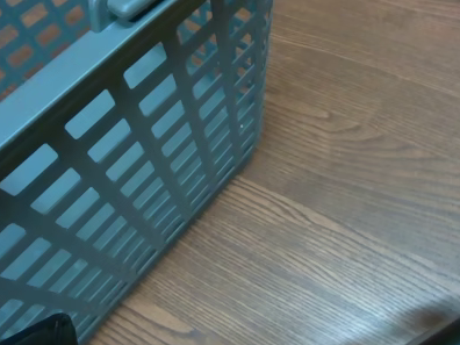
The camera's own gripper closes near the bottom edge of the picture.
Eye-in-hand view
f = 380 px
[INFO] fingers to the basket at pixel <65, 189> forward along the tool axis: 10.1 cm.
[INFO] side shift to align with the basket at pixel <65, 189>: 10.0 cm left.
